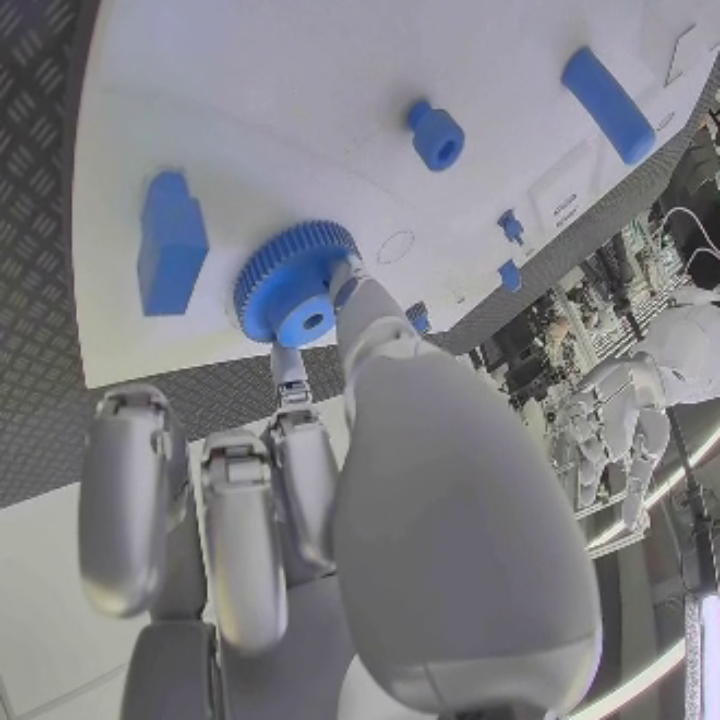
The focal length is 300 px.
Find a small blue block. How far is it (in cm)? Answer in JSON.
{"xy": [173, 245], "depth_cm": 5.4}
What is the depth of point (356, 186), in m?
0.104
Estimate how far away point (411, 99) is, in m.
0.073
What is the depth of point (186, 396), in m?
0.178
